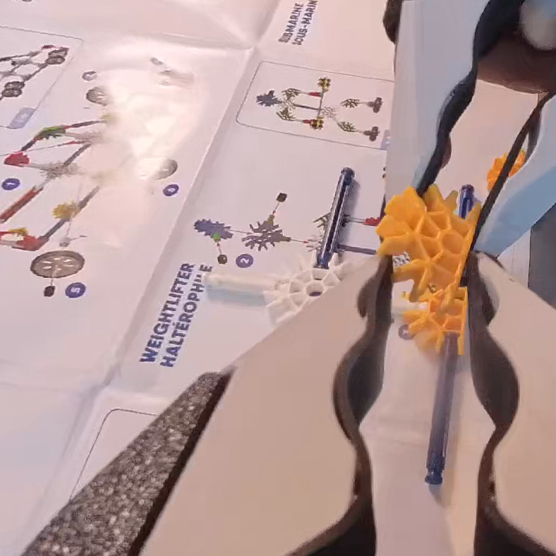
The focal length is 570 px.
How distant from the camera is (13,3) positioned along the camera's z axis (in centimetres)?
35.2

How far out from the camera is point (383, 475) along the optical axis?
181 millimetres

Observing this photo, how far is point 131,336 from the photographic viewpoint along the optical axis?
0.744 feet

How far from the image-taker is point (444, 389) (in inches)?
7.44

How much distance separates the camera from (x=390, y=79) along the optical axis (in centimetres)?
29.2

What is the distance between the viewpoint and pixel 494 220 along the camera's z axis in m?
0.144
